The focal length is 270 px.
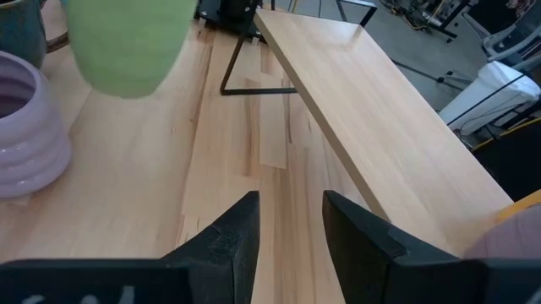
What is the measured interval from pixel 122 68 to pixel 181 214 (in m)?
0.17

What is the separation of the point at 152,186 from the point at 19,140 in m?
0.13

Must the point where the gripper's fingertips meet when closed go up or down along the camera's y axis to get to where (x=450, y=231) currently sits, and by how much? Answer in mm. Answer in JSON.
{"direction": "down", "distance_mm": 50}

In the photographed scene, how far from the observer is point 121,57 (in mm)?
197

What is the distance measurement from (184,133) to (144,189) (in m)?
0.10

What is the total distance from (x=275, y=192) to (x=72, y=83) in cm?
29.6

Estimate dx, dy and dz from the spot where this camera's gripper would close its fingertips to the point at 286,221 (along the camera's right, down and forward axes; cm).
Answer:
(1.2, 6.8, 24.2)

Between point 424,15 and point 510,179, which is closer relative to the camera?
point 510,179

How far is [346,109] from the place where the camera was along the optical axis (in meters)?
0.29

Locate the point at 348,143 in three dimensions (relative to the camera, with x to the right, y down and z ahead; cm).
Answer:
(7.5, -1.0, 25.6)

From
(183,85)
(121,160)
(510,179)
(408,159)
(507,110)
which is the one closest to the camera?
(408,159)

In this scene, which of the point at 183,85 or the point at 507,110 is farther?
the point at 507,110

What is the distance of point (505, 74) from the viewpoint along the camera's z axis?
2.05m

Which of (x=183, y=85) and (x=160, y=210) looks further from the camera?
(x=183, y=85)

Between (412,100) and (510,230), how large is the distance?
0.20 meters

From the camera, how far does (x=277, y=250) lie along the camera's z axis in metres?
0.33

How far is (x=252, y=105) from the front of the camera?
45.2 centimetres

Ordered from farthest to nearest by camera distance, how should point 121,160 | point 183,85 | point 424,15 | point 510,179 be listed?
point 424,15, point 510,179, point 183,85, point 121,160

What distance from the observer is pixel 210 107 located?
41.2 cm

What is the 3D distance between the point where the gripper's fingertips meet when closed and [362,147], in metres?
0.17

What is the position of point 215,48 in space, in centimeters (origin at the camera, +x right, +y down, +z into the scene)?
(-9.8, -19.4, 50.0)

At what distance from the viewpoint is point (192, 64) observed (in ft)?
1.48

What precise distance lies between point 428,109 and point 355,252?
13.75 inches

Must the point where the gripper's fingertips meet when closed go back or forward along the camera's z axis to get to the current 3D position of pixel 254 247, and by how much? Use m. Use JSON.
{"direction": "back", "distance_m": 0.023}

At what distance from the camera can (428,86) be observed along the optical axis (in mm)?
2812

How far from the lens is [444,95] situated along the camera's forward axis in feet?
9.33

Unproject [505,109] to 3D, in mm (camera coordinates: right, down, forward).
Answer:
(1922, -364, 2193)
